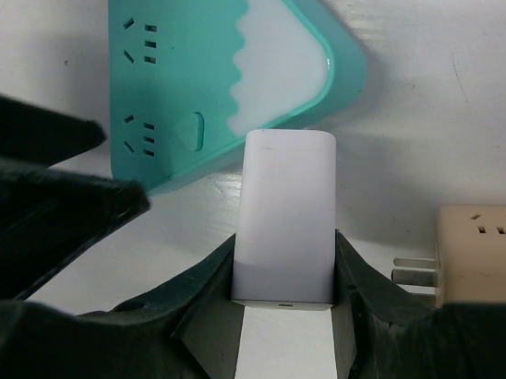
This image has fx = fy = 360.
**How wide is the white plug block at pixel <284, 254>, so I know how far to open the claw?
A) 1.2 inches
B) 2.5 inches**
A

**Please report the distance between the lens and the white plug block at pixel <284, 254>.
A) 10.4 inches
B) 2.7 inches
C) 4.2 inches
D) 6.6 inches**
C

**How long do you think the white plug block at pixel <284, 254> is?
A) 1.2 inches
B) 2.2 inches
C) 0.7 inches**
B

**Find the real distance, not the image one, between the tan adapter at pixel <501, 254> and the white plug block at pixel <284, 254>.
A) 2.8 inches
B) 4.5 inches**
A

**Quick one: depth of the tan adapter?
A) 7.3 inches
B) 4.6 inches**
B

